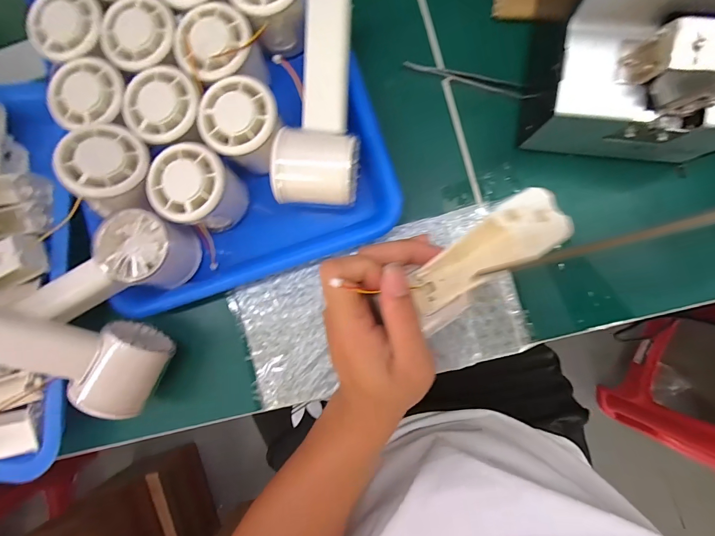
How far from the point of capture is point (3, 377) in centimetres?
29.2

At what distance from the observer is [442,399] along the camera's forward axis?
1.886ft

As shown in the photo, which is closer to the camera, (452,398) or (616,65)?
(616,65)

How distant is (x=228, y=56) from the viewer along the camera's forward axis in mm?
269

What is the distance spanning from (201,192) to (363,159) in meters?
0.127

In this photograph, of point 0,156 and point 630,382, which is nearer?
point 0,156

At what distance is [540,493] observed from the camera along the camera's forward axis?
0.266 meters

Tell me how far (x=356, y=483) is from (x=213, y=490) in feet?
3.155

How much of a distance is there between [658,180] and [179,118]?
35.0 centimetres

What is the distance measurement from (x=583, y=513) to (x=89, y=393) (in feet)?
1.172

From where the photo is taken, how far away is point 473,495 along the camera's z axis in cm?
27.7

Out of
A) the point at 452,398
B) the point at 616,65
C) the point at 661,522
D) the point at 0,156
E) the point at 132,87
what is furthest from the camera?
the point at 661,522

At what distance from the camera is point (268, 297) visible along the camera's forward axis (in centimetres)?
31.7

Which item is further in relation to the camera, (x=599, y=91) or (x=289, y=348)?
(x=289, y=348)

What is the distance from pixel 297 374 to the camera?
0.314 meters

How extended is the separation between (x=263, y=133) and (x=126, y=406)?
240mm

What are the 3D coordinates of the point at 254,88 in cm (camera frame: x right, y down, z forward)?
(-7.4, -12.9, 26.6)

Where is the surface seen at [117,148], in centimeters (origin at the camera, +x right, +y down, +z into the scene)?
(-17.3, -8.6, 26.7)

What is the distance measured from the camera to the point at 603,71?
22.0 cm

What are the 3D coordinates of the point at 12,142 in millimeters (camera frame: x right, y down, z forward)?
(-309, -112, 333)

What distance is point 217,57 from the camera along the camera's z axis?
0.265m

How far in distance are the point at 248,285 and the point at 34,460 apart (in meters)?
0.217

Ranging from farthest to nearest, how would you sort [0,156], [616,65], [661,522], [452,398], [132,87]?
[661,522] → [452,398] → [0,156] → [132,87] → [616,65]
